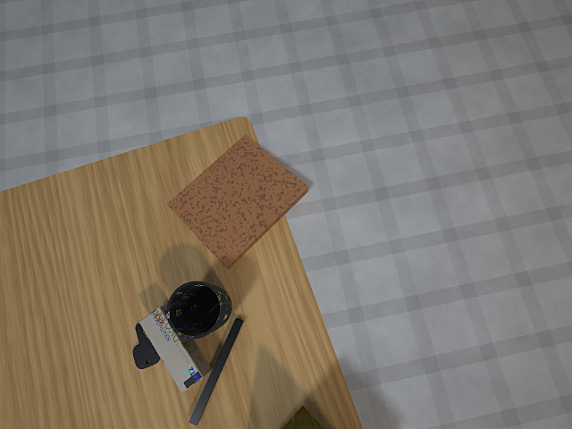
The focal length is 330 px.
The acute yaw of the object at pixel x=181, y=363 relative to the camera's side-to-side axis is 54 deg.
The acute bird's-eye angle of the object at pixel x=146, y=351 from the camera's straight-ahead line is 21 deg.
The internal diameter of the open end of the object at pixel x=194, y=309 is 4.3 cm.
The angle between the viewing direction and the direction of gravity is 14 deg.
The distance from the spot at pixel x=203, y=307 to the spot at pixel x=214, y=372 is 6.1 cm.
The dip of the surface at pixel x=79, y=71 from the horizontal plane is 0 deg.
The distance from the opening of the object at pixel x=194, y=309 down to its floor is 5.8 cm.
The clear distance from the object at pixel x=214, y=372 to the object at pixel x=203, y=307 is 0.6 cm.
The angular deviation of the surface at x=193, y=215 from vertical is 80 deg.
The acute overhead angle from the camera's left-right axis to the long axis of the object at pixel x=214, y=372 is 66 deg.
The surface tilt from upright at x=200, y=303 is 90 deg.
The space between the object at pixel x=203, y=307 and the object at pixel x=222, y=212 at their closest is 1.9 cm.
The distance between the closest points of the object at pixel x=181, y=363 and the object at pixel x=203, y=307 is 0.7 cm.
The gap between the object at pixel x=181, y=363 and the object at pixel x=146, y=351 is 0.9 cm.
